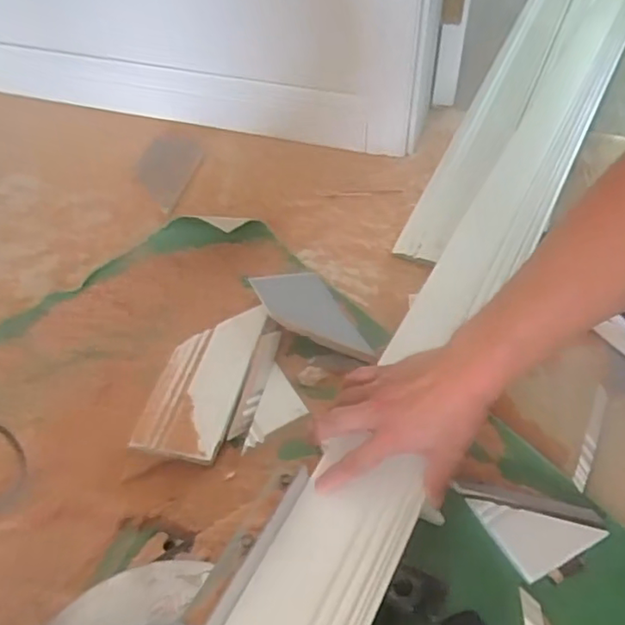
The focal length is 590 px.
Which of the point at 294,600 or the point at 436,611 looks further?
the point at 436,611

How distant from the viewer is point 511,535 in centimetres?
58.4

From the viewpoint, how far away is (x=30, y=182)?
1.004m

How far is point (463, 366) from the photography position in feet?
1.519

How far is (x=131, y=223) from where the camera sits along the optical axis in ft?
3.140

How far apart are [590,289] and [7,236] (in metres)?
0.844

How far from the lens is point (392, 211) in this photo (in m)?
0.948

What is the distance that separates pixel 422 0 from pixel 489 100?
0.226m

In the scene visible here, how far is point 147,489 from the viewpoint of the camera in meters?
0.625

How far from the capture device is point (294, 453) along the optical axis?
2.138ft

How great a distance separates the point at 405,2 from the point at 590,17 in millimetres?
545

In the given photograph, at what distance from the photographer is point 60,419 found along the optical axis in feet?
2.262

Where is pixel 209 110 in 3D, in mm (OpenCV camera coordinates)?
(-194, -381, 1121)

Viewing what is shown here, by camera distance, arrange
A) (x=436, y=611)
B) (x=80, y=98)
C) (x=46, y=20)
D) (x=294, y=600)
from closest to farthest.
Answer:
1. (x=294, y=600)
2. (x=436, y=611)
3. (x=46, y=20)
4. (x=80, y=98)

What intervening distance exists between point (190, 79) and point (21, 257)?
0.441 m

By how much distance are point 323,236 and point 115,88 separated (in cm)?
54.0

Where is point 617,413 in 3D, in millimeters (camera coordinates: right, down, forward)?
(346, 115, 674)

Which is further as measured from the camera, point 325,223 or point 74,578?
point 325,223

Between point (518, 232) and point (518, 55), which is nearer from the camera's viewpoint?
point (518, 232)

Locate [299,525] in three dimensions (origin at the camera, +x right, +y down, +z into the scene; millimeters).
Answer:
(-11, 181, 503)

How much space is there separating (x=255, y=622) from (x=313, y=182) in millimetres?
686

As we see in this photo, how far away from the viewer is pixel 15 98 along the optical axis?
3.959 ft

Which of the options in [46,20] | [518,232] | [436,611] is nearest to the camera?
[436,611]
